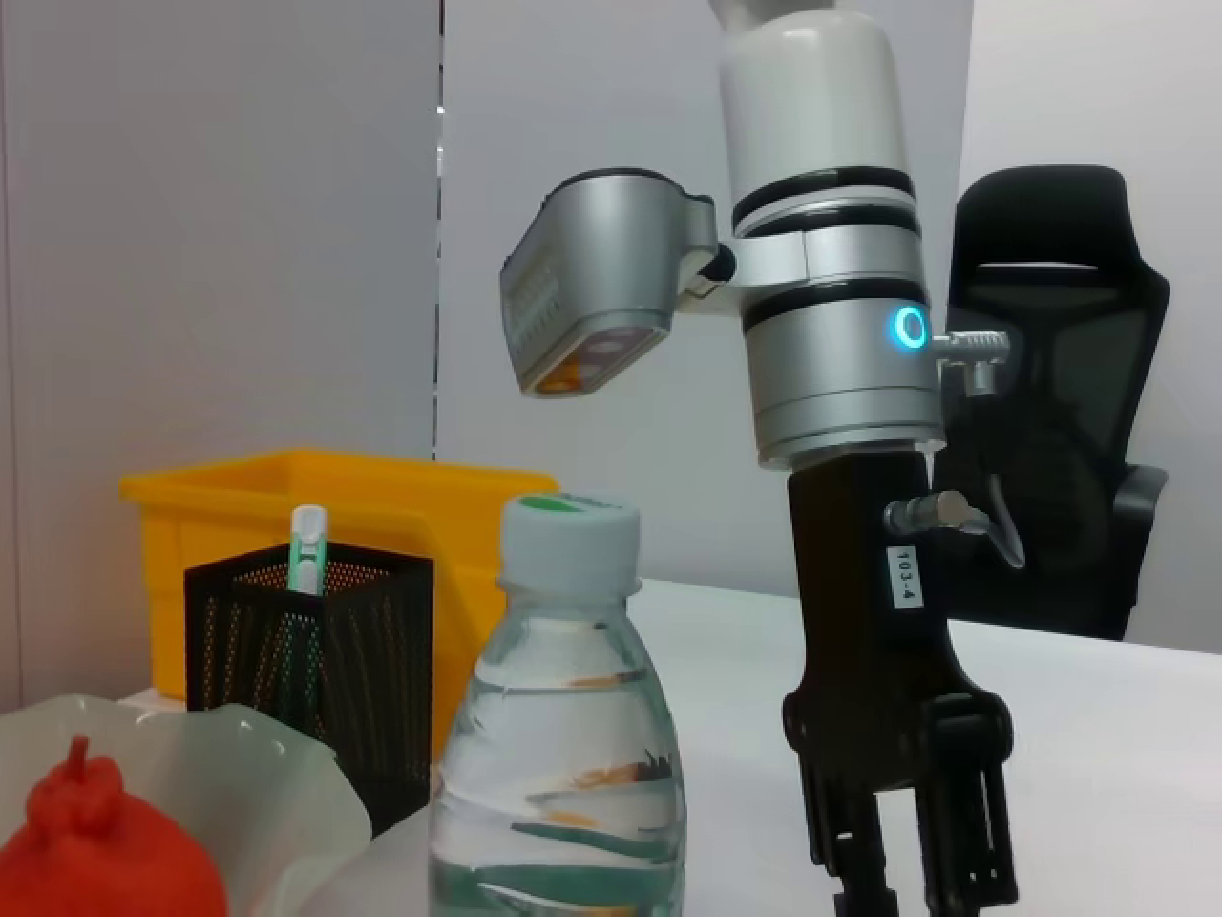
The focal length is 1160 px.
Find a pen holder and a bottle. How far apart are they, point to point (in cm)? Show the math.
Pen holder: at (337, 663), depth ≈ 44.3 cm
Bottle: at (558, 807), depth ≈ 24.5 cm
Offset across the image ≈ 9.1 cm
Depth offset = 44.3 - 24.5 = 19.8 cm
Distance = sqrt(offset across the image^2 + depth offset^2) = sqrt(9.1^2 + 19.8^2) = 21.8 cm
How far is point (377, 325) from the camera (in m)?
0.874
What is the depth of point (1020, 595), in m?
2.185
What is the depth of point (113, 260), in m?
0.639
